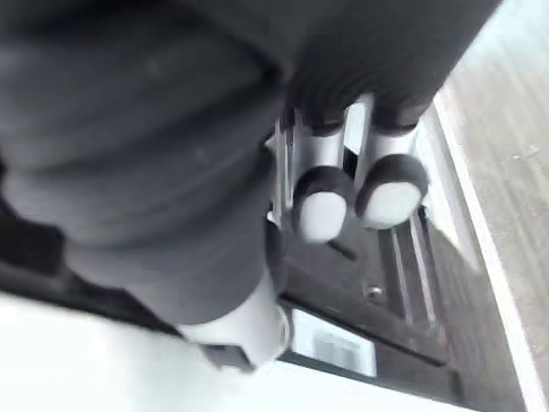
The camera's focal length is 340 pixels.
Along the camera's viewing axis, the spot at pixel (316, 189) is 11 cm out.
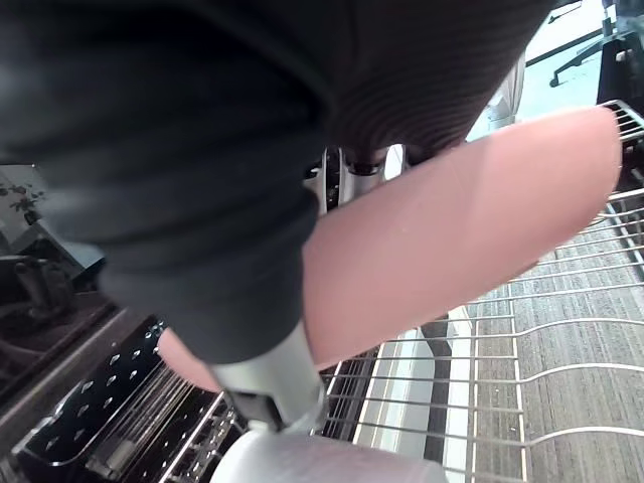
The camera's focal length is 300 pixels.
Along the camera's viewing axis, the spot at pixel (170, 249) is 6 cm out.
